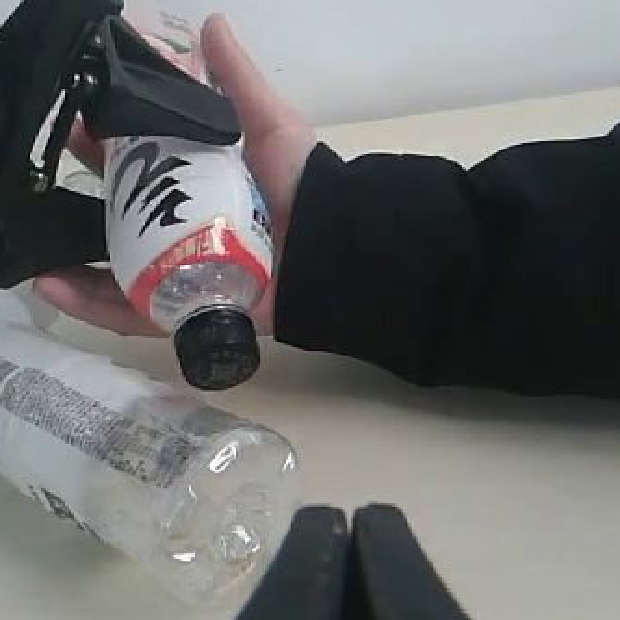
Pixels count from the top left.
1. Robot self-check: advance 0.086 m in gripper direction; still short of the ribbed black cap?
Yes
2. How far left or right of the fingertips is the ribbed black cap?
I'd say 0.037 m left.
